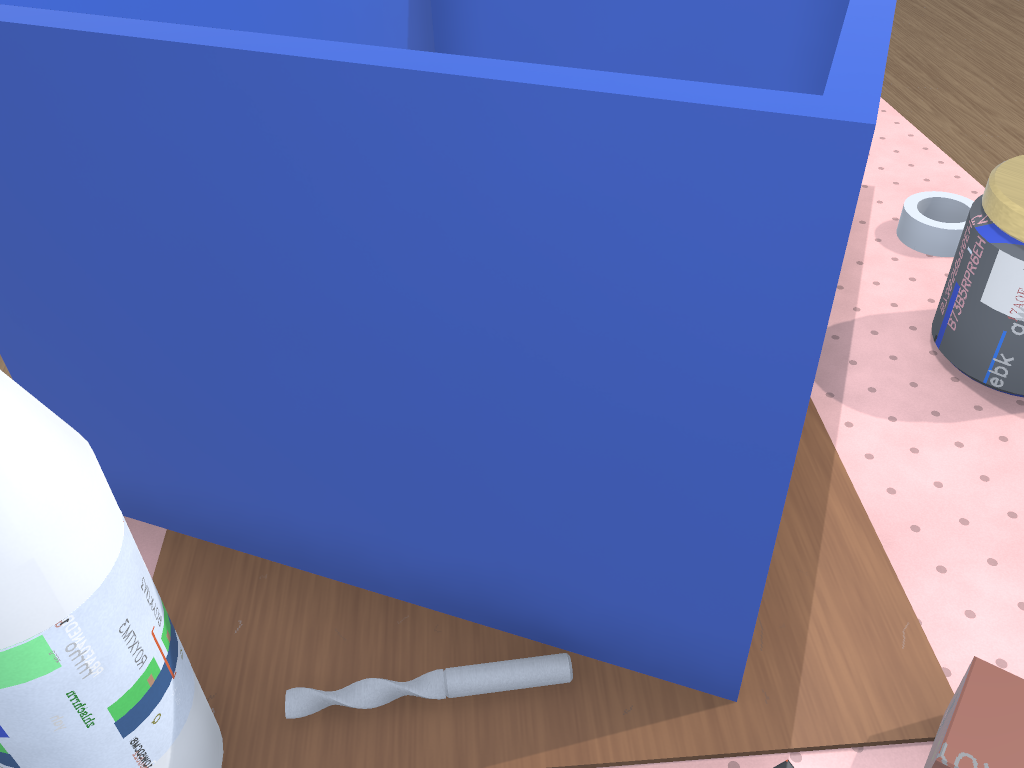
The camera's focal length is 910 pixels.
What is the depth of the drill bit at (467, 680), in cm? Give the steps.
Real size ≈ 10.4 cm
Endpoints: (285, 704), (571, 667)
Size in pixels = √((571 - 285)² + (704 - 667)²) = 288 px
Distance from the camera = focal length × real size / size in pixels = 910 × 10.4 / 288 = 32.9 cm
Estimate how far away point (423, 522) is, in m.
0.328
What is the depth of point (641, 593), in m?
0.309
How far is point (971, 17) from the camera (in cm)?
255.9
